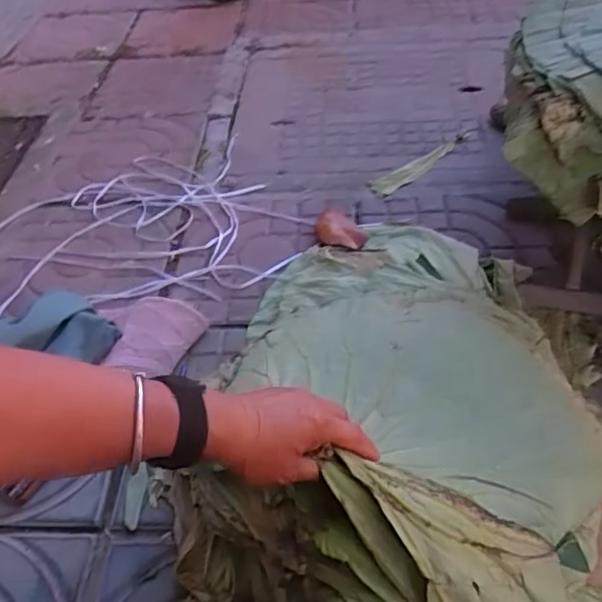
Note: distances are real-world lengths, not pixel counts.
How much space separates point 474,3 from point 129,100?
0.89m

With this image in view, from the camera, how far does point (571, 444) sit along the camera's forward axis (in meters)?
0.56

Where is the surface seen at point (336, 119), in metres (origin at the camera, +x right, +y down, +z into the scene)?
(0.079, -0.401, 1.312)

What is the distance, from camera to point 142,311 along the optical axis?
0.86m

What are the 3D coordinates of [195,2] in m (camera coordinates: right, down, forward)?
(-0.312, -0.885, 1.757)

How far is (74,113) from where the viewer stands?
4.806 feet

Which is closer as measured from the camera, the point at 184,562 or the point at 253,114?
the point at 184,562

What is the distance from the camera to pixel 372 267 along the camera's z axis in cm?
91.4

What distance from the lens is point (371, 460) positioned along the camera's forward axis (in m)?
0.50

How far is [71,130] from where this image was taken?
141.4 cm

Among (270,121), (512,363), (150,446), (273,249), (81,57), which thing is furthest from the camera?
(81,57)

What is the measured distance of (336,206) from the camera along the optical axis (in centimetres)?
110.2

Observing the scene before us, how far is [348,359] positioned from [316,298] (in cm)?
22.9

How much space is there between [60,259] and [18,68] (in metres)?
0.89

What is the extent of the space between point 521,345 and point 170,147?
0.92 m

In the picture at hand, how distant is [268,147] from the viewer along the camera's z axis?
1289 mm

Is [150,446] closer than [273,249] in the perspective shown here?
Yes

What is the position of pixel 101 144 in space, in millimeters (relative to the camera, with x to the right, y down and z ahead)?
(-454, -357, 1350)

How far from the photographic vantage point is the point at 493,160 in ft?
3.76

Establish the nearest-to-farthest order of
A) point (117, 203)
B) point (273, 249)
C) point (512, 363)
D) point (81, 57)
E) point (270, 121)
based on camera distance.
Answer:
1. point (512, 363)
2. point (273, 249)
3. point (117, 203)
4. point (270, 121)
5. point (81, 57)

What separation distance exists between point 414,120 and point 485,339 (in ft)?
2.36

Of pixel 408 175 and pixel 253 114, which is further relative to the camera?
pixel 253 114

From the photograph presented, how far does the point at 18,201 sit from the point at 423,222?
805 millimetres
